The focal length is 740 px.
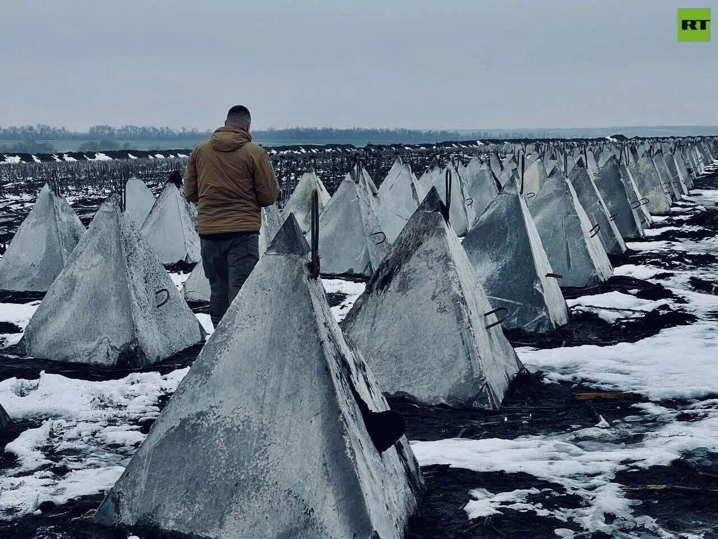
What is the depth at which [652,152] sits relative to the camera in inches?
1178

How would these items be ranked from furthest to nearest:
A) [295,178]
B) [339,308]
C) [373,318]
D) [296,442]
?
[295,178], [339,308], [373,318], [296,442]

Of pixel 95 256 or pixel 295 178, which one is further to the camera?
pixel 295 178

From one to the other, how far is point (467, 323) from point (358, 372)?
2.03 metres

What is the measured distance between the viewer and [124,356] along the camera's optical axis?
6992 mm

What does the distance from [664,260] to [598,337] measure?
5.96m

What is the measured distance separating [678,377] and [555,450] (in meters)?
2.25

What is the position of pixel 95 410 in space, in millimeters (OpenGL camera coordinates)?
(-2067, -1107, -5793)

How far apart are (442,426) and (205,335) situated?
11.8 ft

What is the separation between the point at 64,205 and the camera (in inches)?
458

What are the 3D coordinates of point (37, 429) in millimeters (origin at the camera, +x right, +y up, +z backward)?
(-2295, -1144, -5273)

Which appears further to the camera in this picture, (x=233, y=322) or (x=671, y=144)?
(x=671, y=144)

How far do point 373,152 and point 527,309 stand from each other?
197 feet

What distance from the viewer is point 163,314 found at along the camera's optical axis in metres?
7.48

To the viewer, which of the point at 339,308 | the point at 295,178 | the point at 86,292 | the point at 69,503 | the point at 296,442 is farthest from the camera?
the point at 295,178

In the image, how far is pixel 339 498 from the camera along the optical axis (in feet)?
10.3

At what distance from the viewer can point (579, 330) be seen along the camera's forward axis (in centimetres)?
829

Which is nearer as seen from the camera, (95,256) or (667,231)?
(95,256)

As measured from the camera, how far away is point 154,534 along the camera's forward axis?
11.3 ft

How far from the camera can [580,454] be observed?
4848 mm

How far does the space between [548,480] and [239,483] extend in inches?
78.6

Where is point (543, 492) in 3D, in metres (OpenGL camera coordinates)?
(1.06, -1.27, -4.23)

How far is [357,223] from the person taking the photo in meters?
12.1
